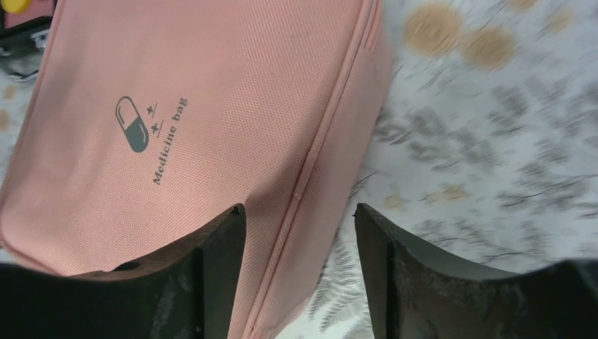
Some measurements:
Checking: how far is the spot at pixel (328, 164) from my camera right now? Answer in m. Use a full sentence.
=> The z-distance from the camera to the spot at pixel (328, 164) is 0.162 meters.
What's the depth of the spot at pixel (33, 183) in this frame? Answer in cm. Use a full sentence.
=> The spot at pixel (33, 183) lies at roughly 21.3 centimeters from the camera.
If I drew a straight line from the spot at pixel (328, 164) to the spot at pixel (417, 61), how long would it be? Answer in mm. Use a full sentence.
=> Measured in 3D, the distance from the spot at pixel (328, 164) to the spot at pixel (417, 61) is 122 millimeters.
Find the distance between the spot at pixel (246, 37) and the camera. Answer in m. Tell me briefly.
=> The depth of the spot at pixel (246, 37) is 0.160 meters.
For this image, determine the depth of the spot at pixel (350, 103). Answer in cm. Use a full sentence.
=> From the viewpoint of this photo, the spot at pixel (350, 103) is 15.6 centimeters away.
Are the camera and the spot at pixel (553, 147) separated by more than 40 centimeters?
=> no
